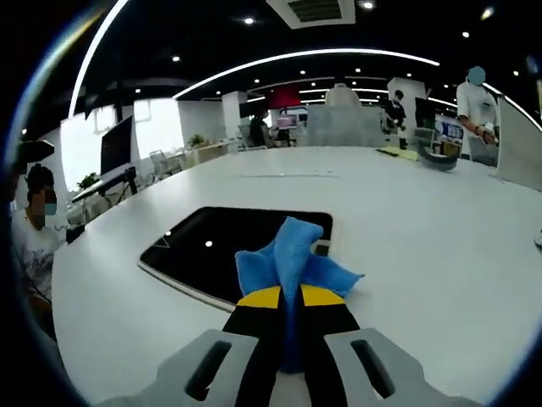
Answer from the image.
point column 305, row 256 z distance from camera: 12.4cm
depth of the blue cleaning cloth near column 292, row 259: 12.1cm
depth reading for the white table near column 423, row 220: 19.4cm
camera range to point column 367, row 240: 18.2cm
